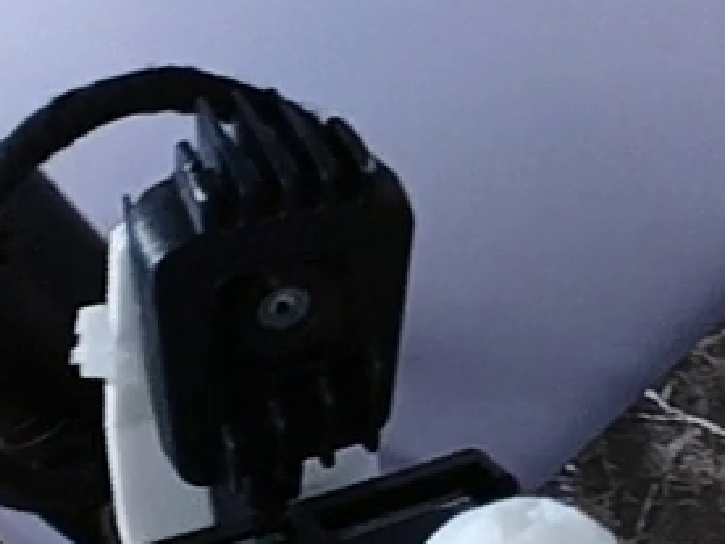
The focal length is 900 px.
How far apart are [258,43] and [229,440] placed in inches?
19.69

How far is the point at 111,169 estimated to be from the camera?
62.1 cm

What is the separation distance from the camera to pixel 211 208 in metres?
0.107

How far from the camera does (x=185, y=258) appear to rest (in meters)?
0.107

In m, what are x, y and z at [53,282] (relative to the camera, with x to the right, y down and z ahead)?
(-0.071, 0.003, 0.200)

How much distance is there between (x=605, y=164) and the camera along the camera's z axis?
0.655 meters

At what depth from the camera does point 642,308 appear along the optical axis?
0.696m

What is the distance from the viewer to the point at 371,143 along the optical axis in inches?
24.63

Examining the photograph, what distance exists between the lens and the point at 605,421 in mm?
723

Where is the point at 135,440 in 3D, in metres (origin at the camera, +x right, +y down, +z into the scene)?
(-0.040, 0.029, 0.152)

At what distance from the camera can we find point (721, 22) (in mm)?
637

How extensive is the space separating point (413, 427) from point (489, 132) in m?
0.234

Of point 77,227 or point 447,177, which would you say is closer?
point 77,227

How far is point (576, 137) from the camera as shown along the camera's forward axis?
0.646 m

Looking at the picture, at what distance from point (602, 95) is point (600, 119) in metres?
0.018

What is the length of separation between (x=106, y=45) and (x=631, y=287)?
1.422 ft

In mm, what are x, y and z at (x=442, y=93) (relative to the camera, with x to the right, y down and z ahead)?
(55, -125, 622)

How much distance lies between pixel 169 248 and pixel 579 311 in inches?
24.16

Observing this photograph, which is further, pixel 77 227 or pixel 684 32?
pixel 684 32

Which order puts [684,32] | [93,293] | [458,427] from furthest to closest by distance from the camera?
[458,427] > [684,32] > [93,293]

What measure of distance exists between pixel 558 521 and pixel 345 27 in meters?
0.559

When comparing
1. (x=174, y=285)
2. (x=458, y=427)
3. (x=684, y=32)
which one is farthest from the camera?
(x=458, y=427)
